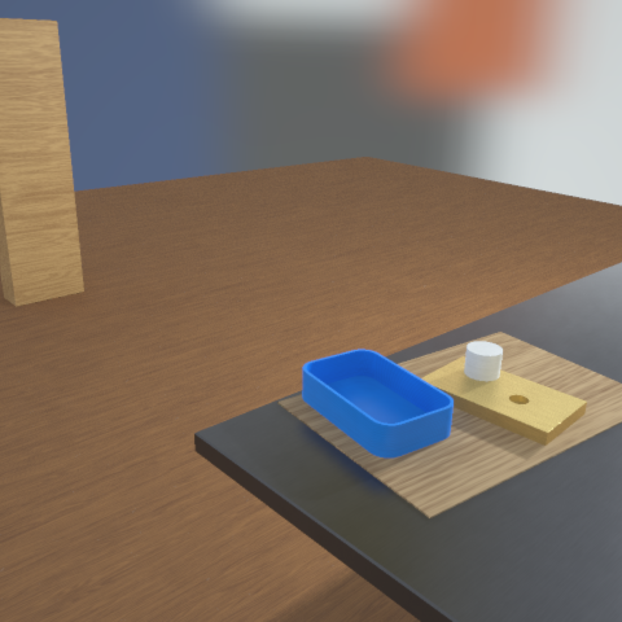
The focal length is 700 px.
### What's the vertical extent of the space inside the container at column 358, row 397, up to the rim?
~3.8 cm

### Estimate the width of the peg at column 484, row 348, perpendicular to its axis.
~4.7 cm

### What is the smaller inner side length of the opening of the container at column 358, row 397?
~10.7 cm

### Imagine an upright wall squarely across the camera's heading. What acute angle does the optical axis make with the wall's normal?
~21 degrees

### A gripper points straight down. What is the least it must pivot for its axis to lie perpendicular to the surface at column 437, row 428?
~90 degrees

